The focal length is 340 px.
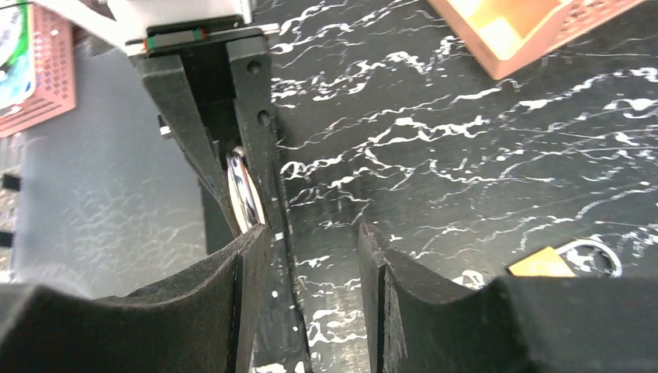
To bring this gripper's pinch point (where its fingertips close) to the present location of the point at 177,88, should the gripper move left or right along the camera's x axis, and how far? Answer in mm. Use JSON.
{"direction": "left", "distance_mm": 70}

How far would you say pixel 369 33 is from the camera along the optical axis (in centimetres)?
51.7

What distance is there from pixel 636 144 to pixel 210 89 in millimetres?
456

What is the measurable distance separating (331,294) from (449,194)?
7.53 inches

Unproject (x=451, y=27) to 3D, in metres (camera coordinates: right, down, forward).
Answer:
(0.175, -0.233, 0.480)

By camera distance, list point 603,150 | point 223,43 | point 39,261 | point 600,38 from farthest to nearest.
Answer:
1. point 39,261
2. point 600,38
3. point 603,150
4. point 223,43

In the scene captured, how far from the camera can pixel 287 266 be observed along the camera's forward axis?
444 millimetres

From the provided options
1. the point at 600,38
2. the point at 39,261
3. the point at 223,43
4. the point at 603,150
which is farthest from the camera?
the point at 39,261

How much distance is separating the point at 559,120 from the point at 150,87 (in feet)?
1.45

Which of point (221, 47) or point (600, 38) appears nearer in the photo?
point (221, 47)

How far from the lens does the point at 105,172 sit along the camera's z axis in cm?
57.8

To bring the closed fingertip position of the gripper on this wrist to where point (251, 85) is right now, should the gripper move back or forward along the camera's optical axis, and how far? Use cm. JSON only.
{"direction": "forward", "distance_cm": 3.7}

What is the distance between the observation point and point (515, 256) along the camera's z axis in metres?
0.38

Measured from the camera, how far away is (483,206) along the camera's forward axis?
0.40m

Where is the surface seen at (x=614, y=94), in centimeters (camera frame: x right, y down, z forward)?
(34.2, -11.5, 40.0)

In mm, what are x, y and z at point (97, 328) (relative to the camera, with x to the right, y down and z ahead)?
(-29, 18, 42)

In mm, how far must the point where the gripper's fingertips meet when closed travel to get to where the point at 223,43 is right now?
108

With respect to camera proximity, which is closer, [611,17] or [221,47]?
[221,47]

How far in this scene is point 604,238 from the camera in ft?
1.18

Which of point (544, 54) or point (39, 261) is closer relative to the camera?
point (544, 54)

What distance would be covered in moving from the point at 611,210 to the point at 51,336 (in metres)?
0.47

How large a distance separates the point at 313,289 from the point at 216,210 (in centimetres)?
18.8

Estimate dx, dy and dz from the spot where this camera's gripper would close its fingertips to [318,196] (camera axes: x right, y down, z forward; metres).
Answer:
(-0.007, -0.009, 0.311)

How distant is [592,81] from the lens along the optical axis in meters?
0.41

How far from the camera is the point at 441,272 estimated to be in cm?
39.3

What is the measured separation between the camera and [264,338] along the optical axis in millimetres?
425

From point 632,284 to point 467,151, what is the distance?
16.60 inches
